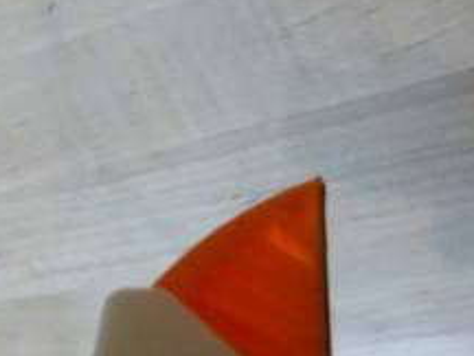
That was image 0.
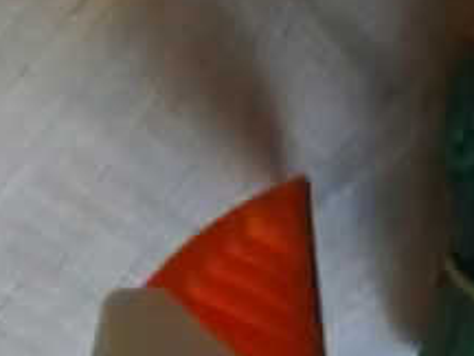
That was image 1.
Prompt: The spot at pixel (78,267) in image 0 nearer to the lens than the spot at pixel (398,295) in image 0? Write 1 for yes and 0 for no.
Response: 0

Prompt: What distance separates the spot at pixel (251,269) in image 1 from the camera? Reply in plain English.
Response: 14.4 centimeters.

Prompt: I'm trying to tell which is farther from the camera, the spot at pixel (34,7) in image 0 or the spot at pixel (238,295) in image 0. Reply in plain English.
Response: The spot at pixel (34,7) in image 0, by depth.

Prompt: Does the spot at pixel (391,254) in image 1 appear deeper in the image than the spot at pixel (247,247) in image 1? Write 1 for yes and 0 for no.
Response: 1

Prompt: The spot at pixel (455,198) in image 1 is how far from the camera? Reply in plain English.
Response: 18.5 centimeters from the camera.

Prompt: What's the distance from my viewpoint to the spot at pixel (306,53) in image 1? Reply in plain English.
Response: Looks like 18.4 centimeters.

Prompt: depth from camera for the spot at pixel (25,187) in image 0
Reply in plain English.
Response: I'd say 31.3 centimeters.

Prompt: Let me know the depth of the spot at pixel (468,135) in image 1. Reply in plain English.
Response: That's 17.6 centimeters.

